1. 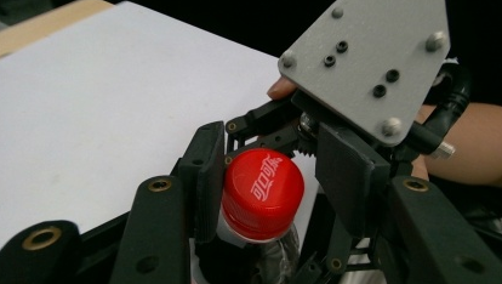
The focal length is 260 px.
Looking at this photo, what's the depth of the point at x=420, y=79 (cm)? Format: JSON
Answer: {"result_cm": 8.8}
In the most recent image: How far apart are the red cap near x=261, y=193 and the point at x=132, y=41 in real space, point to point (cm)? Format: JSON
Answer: {"result_cm": 46.8}
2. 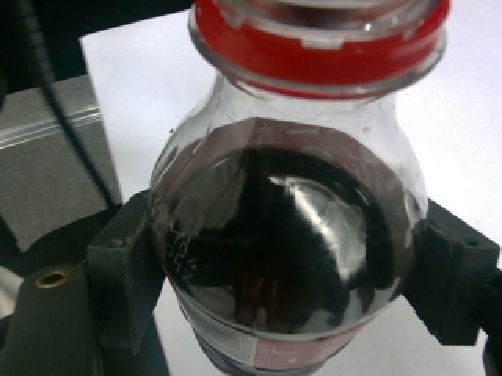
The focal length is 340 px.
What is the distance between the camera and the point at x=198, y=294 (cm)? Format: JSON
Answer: {"result_cm": 7.3}
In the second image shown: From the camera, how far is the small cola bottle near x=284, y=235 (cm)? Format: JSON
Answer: {"result_cm": 6.7}
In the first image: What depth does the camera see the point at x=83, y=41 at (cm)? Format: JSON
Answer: {"result_cm": 43.9}
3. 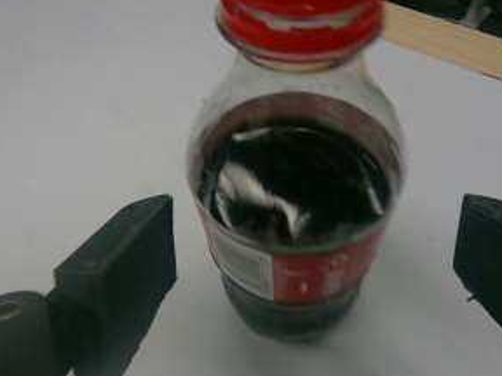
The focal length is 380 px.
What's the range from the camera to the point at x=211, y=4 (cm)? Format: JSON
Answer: {"result_cm": 36.4}
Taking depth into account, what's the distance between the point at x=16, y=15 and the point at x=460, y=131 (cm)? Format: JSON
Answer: {"result_cm": 40.5}
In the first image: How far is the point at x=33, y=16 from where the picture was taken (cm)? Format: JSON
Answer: {"result_cm": 135.8}
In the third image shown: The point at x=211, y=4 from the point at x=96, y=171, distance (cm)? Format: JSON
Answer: {"result_cm": 21.2}
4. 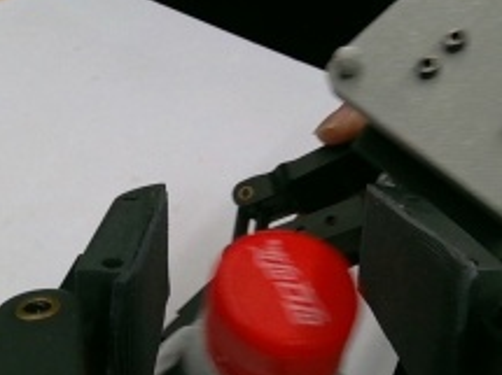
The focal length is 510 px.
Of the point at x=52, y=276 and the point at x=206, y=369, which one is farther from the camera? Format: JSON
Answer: {"result": "point at x=52, y=276"}
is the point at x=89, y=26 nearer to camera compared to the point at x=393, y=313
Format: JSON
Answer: {"result": false}
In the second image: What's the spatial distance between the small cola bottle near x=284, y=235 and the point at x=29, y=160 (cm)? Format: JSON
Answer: {"result_cm": 121.5}
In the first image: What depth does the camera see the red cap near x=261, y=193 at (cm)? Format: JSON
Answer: {"result_cm": 9.5}
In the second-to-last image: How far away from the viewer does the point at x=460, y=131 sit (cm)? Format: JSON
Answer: {"result_cm": 24.2}
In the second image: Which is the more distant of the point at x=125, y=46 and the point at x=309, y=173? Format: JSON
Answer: {"result": "point at x=125, y=46"}
